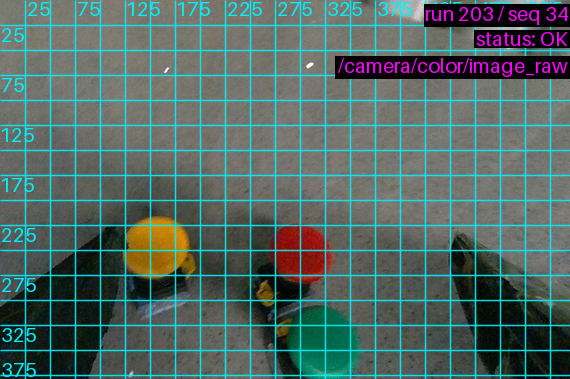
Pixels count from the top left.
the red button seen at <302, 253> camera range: 9 inches
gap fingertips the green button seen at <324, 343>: 5 inches
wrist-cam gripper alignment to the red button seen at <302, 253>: right by 1 inch, down by 4 inches
